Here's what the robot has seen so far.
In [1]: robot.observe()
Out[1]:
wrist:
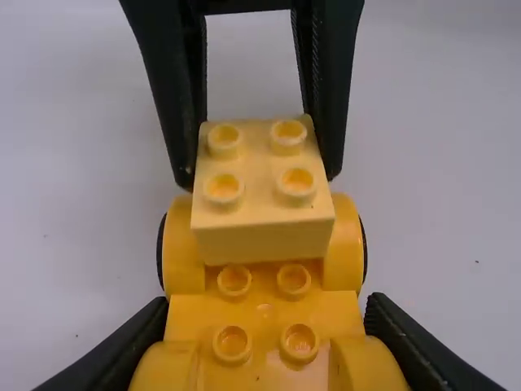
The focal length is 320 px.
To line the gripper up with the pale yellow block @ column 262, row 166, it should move 2 millimetres left and 44 millimetres up.
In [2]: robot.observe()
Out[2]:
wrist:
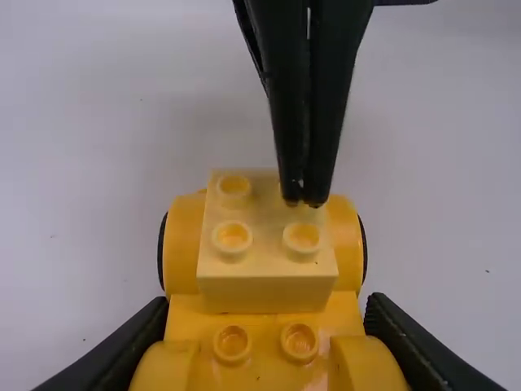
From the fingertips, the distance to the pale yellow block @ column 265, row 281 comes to 31 millimetres.
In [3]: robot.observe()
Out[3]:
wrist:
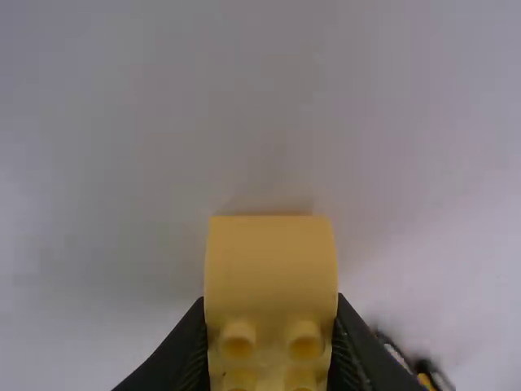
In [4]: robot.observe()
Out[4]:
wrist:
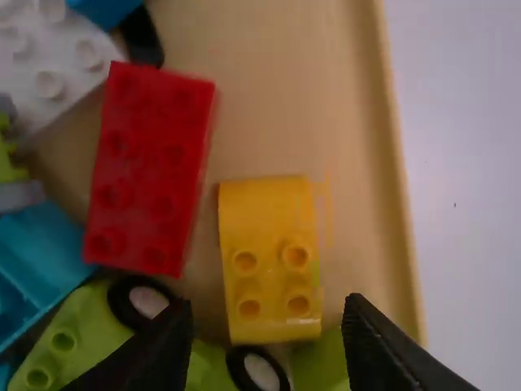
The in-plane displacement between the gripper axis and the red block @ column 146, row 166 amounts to 38 millimetres left and 38 millimetres up.
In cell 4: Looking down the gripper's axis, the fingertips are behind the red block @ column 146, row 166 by 23 millimetres.
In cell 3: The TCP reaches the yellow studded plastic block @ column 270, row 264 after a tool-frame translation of 0 millimetres right, 25 millimetres up and 9 millimetres back.
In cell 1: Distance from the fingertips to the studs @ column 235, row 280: 17 millimetres.
